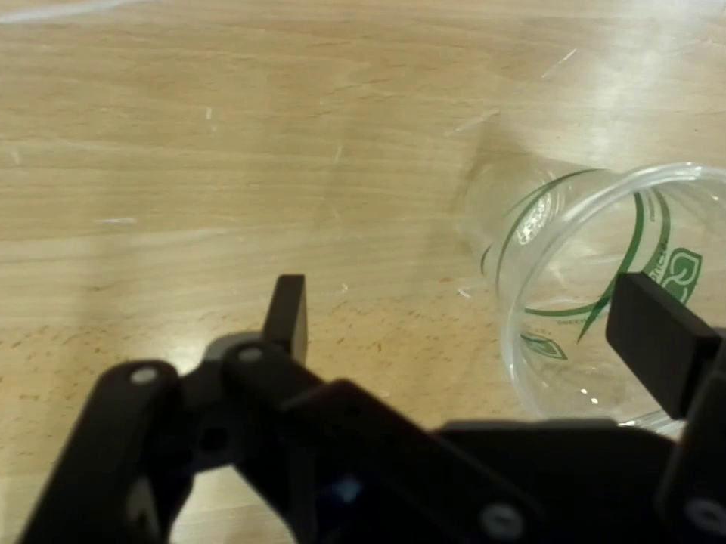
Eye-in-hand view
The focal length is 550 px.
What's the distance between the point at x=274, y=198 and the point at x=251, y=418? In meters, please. 0.159
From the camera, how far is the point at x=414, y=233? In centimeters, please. 26.8
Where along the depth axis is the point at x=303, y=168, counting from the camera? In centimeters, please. 25.2
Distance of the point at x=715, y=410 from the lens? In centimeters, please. 8.9
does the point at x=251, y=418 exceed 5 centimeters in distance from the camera Yes
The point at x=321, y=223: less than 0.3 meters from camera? Yes
